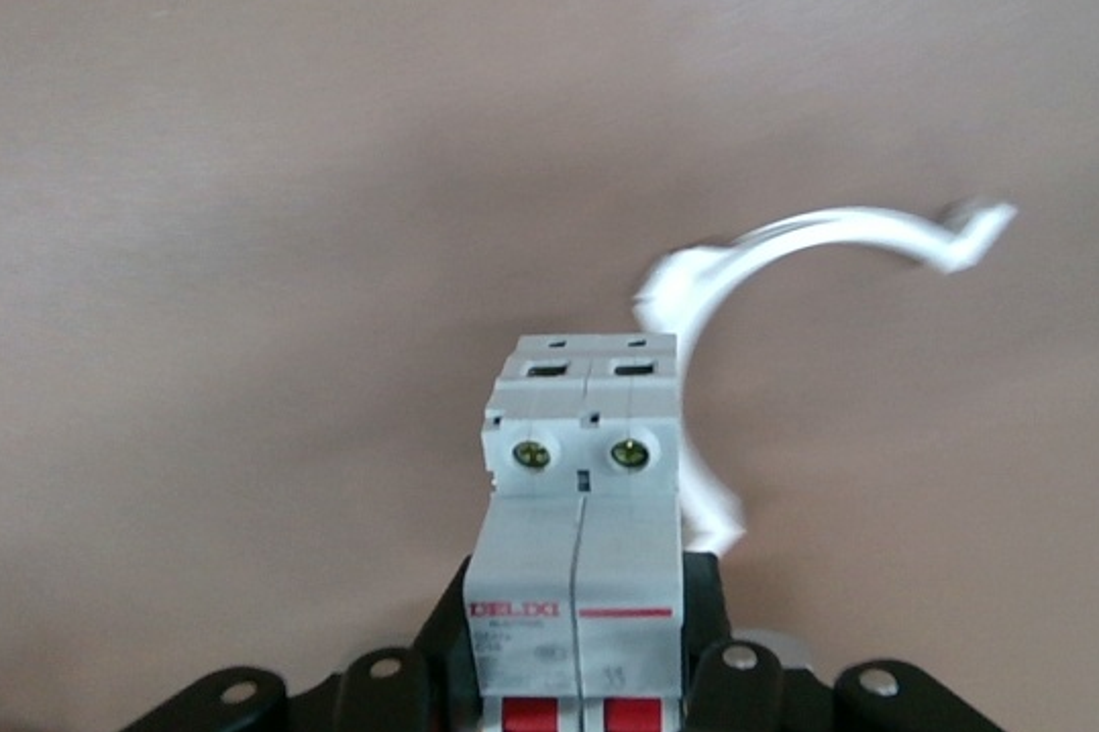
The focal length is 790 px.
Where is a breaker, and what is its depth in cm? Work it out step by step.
Location: (573, 594)
Edge pixels: (469, 565), (681, 562)
Span in the image = sqrt((681 - 469)**2 + (565 - 562)**2) = 212 px
Real span ~ 3.6 cm
Depth = focal length * real span / span in the image = 790 * 3.6 / 212 = 13.4 cm
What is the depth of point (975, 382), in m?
0.27
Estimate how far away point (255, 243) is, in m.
0.26
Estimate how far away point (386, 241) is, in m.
0.26
